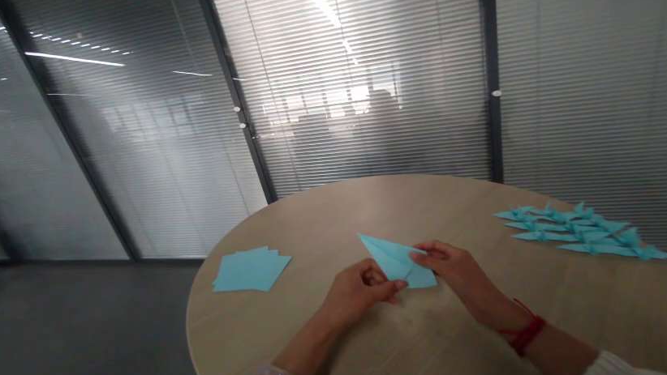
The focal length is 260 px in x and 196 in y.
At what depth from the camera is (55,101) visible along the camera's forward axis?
4.406 feet

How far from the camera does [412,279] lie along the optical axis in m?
0.418

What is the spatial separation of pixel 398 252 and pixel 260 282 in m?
0.275

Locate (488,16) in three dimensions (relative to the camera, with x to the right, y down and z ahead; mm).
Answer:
(578, -835, 820)

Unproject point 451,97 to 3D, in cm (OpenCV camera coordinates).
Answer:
(50.1, -50.5, 103.0)

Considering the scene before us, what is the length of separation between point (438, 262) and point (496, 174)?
1007 mm

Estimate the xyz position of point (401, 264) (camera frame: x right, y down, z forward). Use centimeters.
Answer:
(10.0, 14.4, 42.2)

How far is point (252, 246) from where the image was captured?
2.214 ft

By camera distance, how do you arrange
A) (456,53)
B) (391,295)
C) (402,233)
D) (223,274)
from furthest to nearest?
(456,53)
(402,233)
(223,274)
(391,295)

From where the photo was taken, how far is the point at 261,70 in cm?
107.1

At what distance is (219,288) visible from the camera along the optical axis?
0.536 meters

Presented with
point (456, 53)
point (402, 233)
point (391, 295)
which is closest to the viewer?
point (391, 295)

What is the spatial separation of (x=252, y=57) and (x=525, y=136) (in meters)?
1.278

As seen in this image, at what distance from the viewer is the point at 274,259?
59.7 cm

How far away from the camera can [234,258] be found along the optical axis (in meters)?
0.628

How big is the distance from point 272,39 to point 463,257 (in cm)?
122.3

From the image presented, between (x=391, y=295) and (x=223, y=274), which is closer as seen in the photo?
(x=391, y=295)

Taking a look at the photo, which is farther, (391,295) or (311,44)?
(311,44)

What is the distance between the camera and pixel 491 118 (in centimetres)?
105.2

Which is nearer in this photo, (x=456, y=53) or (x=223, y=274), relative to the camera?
(x=223, y=274)

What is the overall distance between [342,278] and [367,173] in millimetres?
898

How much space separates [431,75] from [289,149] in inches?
31.49

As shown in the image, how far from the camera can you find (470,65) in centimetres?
95.3
